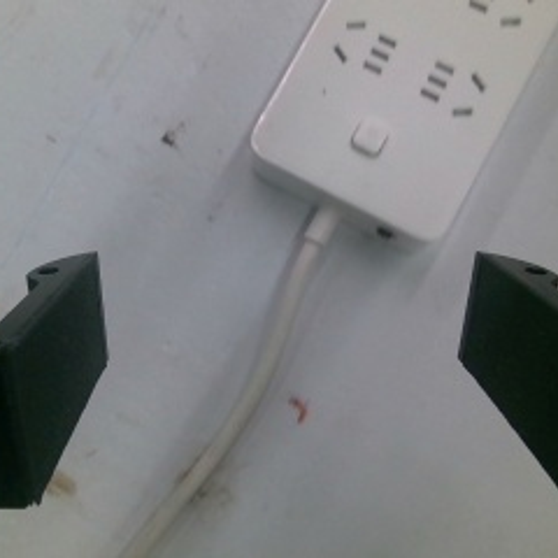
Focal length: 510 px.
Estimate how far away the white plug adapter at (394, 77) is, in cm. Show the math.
True span ≈ 8.5 cm
Edge pixels: (310, 32), (499, 134)
Span in the image = √((499 - 310)² + (134 - 32)²) = 215 px
Distance = focal length × true span / span in the image = 510 × 8.5 / 215 = 20.2 cm
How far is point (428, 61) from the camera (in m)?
0.20
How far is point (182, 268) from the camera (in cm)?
23.0
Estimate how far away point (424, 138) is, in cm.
19.7
